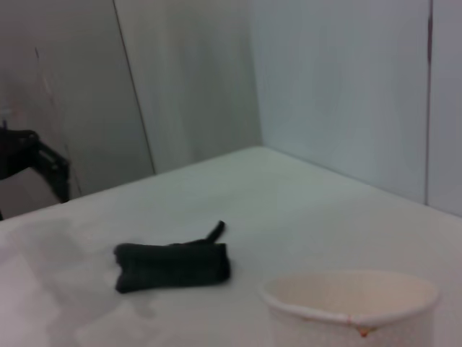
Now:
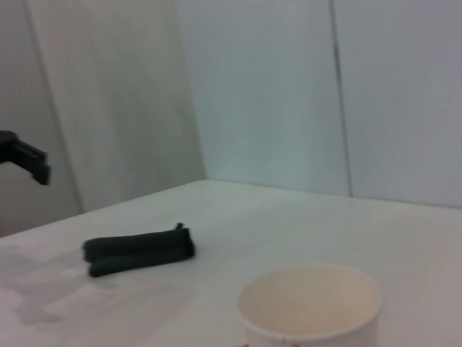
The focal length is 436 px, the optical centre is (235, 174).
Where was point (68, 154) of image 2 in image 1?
[132, 82]
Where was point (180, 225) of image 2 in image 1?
[221, 225]
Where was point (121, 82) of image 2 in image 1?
[182, 14]
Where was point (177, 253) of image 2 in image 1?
[211, 275]
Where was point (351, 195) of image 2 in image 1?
[426, 203]
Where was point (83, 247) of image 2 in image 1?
[114, 252]
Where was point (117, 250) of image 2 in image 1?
[147, 263]
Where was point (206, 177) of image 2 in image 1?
[262, 143]
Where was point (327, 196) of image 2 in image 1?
[396, 198]
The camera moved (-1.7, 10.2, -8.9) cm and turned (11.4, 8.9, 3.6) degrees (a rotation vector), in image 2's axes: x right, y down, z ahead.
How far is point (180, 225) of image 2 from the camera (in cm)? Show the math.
Same point in image 1: (221, 225)
Lens distortion: small
Corrected for the turn = (221, 225) rotated by (-11.4, -8.9, -3.6) degrees = (156, 321)
Parallax in y = 321 − 225 = 96 px
Pixels from centre = 321 − 174 = 147 px
Depth = (focal length × move down − pixels from centre × move ahead) ÷ parallax = (436 × 10.2 − 147 × (-8.9)) ÷ 96 = (4447.2 − (-1308.3)) ÷ 96 = 5755.5 ÷ 96 = 60.0 cm
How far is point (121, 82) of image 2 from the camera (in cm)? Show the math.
Same point in image 1: (182, 14)
Lens distortion: small
Corrected for the turn = (182, 14) rotated by (-11.4, -8.9, -3.6) degrees = (109, 109)
Parallax in y = 109 − 82 = 27 px
Pixels from centre = 109 − 174 = -65 px
Depth = (focal length × move down − pixels from centre × move ahead) ÷ parallax = (436 × 10.2 − (-65) × (-8.9)) ÷ 27 = (4447.2 − 578.5) ÷ 27 = 3868.7 ÷ 27 = 143.3 cm
